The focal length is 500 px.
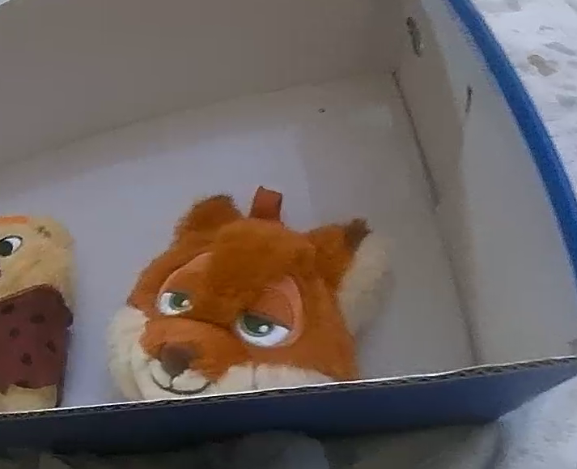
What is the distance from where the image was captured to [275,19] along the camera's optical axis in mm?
270

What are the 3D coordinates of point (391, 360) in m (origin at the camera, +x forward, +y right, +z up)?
(0.212, 0.046, -0.054)

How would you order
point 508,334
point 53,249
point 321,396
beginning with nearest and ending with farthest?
1. point 321,396
2. point 508,334
3. point 53,249

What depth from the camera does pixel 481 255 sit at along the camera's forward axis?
19.2cm

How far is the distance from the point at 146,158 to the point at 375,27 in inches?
6.30

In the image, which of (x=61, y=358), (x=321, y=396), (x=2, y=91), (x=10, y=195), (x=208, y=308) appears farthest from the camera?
(x=10, y=195)

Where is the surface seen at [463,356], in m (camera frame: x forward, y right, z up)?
(0.210, 0.079, -0.051)

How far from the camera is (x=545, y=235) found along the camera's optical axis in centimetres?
12.7

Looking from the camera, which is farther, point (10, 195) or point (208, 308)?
point (10, 195)

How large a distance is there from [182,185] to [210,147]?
31 mm

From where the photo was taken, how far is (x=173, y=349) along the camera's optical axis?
172 millimetres

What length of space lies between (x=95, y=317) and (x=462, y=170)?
19.3 cm

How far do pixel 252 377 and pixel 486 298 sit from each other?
0.10 meters

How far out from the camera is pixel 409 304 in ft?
0.74

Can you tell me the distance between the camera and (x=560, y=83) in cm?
35.1

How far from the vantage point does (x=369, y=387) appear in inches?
4.04

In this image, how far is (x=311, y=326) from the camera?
18.7 centimetres

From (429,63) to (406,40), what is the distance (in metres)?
0.05

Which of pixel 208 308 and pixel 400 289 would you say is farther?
pixel 400 289

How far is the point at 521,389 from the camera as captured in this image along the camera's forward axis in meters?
0.12

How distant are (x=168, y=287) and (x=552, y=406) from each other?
6.78 inches

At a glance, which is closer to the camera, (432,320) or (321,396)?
(321,396)

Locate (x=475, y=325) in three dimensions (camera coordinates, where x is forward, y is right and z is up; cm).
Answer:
(21.0, 8.4, -3.6)
